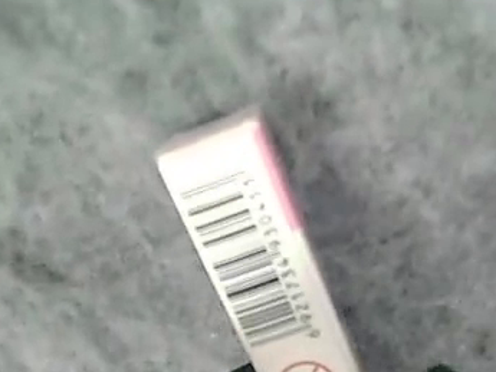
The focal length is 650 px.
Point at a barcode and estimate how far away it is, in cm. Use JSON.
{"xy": [217, 210], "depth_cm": 10.4}
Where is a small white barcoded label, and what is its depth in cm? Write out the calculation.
Pixel: (220, 171)
Edges: (226, 309), (319, 271)
Apparent size = sqrt((319 - 226)^2 + (309 - 271)^2) = 100 px
True size: about 1.7 cm
Depth = focal length * true size / apparent size = 650 * 1.7 / 100 = 11.1 cm
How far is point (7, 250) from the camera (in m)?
0.119
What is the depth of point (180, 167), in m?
0.101
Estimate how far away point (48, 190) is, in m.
0.114
